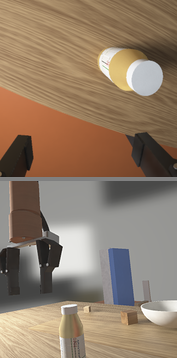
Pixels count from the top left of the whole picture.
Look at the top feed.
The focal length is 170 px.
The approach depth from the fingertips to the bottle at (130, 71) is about 33 millimetres.
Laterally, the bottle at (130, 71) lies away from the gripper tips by 41 millimetres right.
